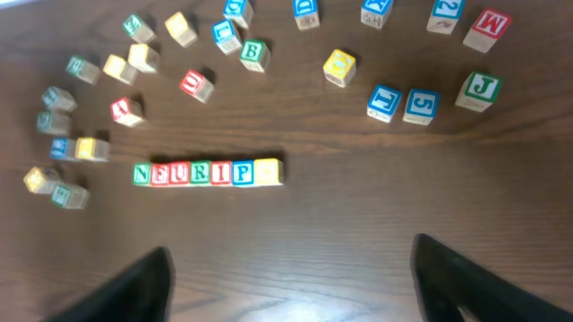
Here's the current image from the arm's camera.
Sideways distance, fingertips to the yellow cube seen at [267, 165]?
(A) right 2.2 cm
(B) left 2.2 cm
Answer:
B
Sideways, where's the yellow-faced cube seen at [341, 63] compared to the fingertips?
(A) left 6.9 cm
(B) right 6.9 cm
Answer:
B
What depth would a depth sensor at the camera report for the yellow cube seen at [267, 165]?
(A) 35.6 cm
(B) 65.0 cm
Answer:
A
In the approach direction, what's the distance between the fingertips and the yellow-faced cube seen at [341, 63]?
(A) 16.2 cm
(B) 30.0 cm
(C) 101.8 cm
(D) 55.2 cm
Answer:
B
Gripper frame: the yellow-faced cube seen at [341, 63]'s up/down offset from the tool axis?
(A) down 3.1 cm
(B) up 3.1 cm
Answer:
B
